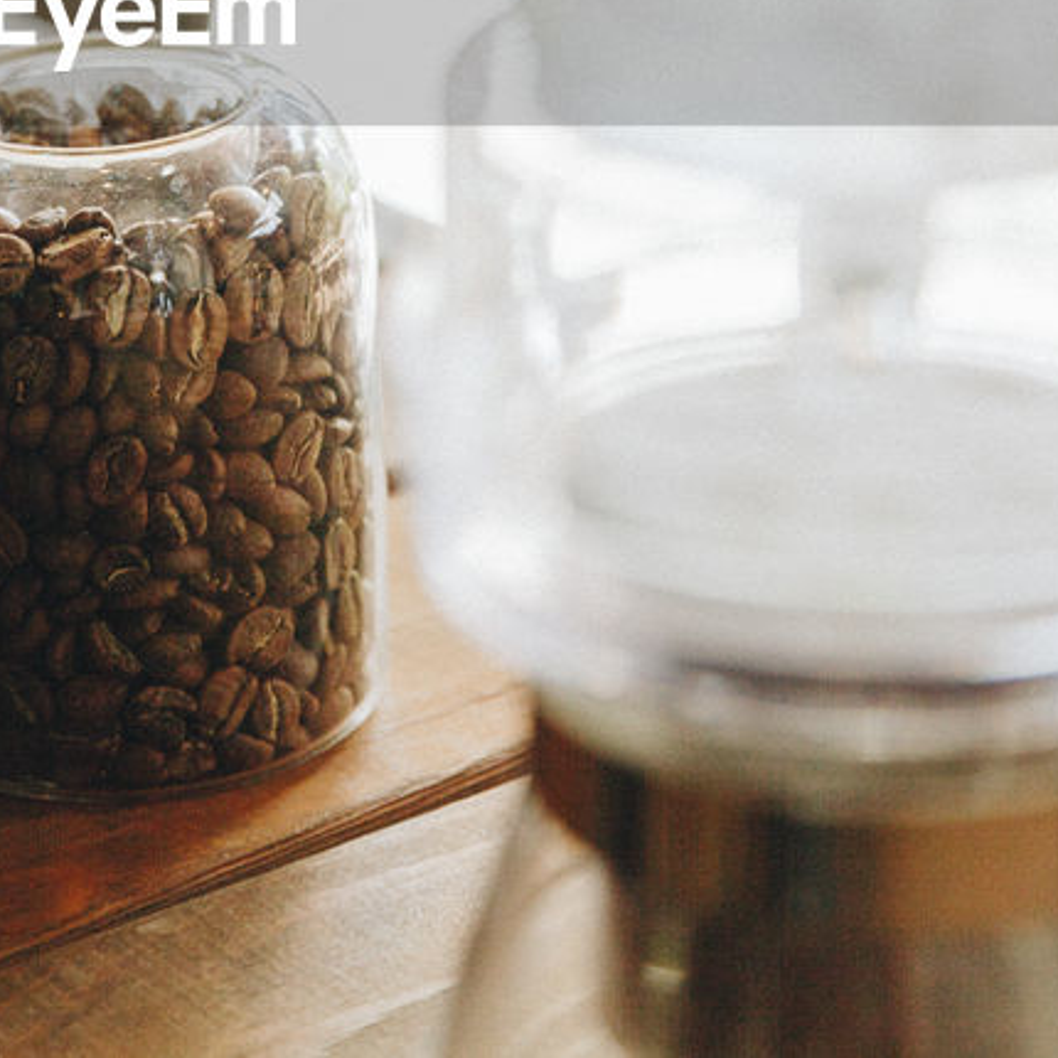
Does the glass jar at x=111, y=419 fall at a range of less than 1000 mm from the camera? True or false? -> True
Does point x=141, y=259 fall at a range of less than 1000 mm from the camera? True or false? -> True
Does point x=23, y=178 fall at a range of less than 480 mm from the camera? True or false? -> False
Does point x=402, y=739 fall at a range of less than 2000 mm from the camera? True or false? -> True
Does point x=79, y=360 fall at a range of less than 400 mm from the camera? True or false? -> False
